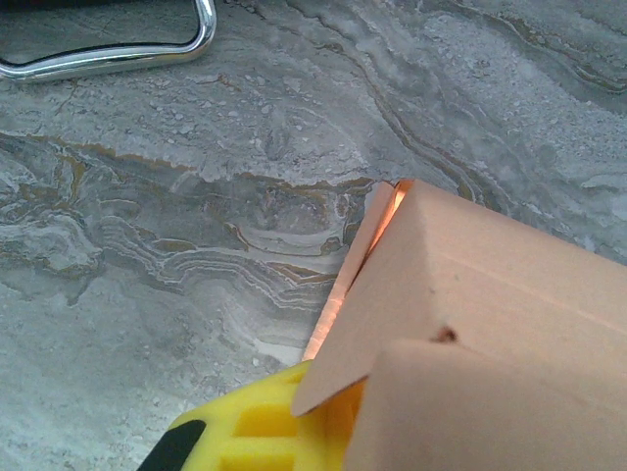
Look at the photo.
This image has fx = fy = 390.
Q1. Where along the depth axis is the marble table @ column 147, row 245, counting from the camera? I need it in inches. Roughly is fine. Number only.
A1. 6

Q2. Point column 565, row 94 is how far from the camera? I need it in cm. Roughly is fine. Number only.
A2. 22

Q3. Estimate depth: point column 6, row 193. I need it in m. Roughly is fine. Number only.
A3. 0.15

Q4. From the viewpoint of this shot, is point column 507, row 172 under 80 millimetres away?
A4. Nope.

